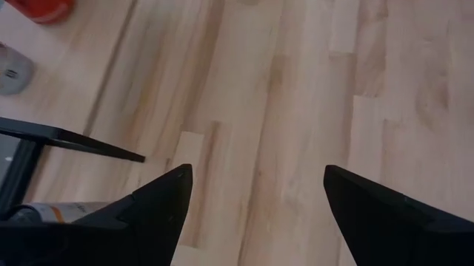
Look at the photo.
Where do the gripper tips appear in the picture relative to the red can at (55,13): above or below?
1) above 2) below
2
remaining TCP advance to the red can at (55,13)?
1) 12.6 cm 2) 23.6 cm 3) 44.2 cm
2
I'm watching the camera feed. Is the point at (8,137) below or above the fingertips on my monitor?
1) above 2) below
1
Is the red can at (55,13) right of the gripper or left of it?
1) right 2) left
2
